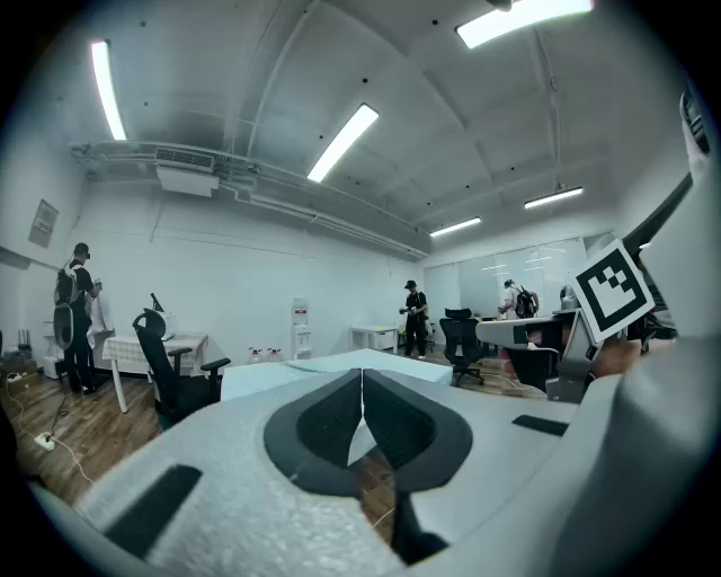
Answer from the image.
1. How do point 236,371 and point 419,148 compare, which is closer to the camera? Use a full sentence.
Looking at point 236,371 and point 419,148, what sits nearer the lens is point 236,371.
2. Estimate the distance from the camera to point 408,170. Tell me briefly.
The picture puts point 408,170 at a depth of 2.78 meters.
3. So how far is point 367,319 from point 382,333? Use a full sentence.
The actual distance between point 367,319 and point 382,333 is close to 0.97 meters.
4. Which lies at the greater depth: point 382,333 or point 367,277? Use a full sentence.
Of the pair point 382,333 and point 367,277, the one farther out is point 367,277.
